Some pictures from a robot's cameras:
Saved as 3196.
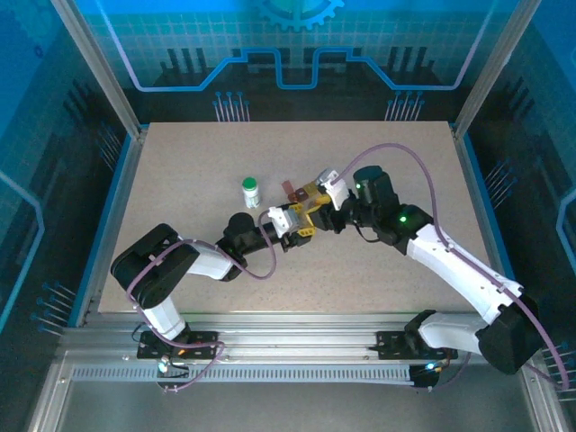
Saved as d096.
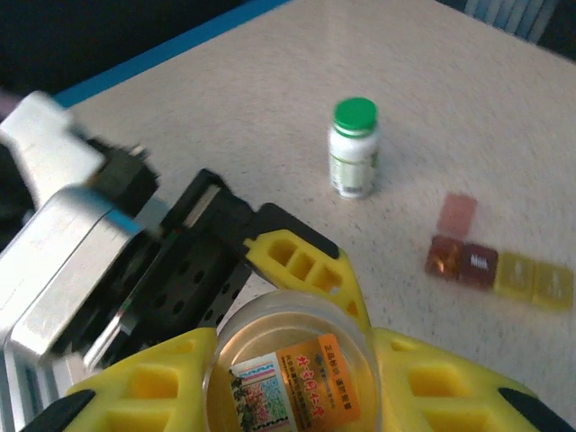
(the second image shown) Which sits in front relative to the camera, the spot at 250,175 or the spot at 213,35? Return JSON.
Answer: {"estimate": "spot at 250,175"}
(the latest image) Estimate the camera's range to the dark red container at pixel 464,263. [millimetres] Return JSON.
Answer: {"estimate_mm": 316}
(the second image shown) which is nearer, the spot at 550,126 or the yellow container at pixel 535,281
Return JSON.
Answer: {"estimate": "yellow container at pixel 535,281"}
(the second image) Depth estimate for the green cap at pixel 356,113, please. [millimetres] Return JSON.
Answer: {"estimate_mm": 316}
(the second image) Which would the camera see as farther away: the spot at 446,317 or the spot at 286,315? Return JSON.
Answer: {"estimate": "spot at 446,317"}
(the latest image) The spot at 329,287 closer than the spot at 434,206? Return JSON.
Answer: {"estimate": true}
